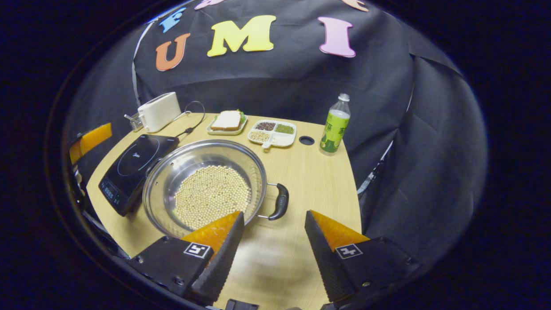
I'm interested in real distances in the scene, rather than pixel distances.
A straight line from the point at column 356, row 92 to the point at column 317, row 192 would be 22.9 in long.
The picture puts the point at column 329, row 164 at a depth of 15.8 in.
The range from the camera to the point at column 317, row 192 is 12.7 in.
